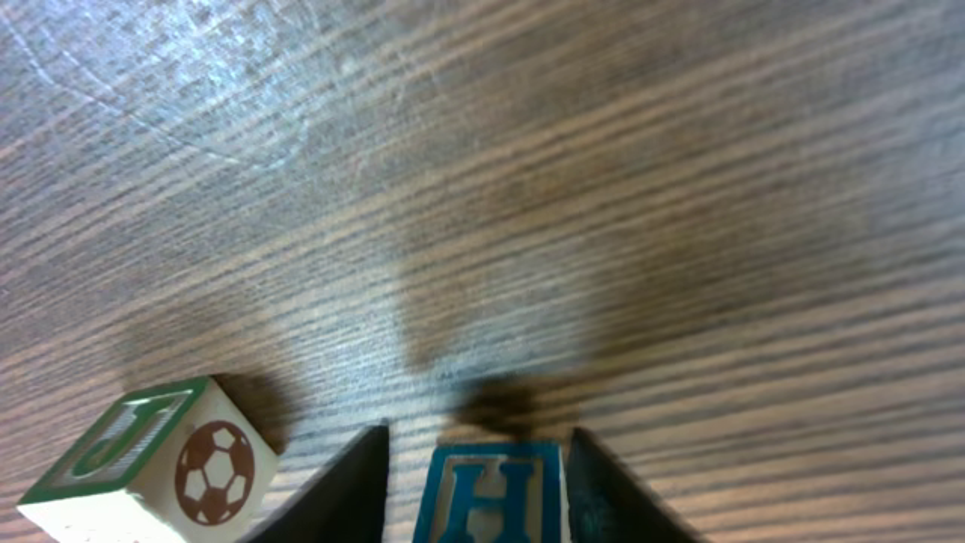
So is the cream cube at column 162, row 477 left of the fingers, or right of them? left
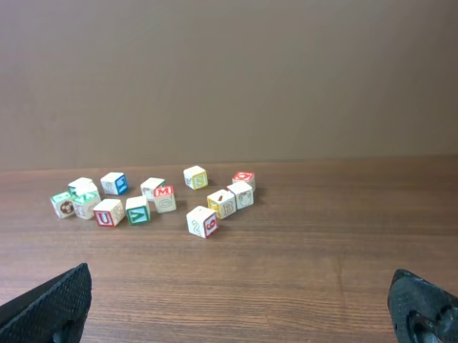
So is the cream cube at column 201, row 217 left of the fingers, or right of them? left
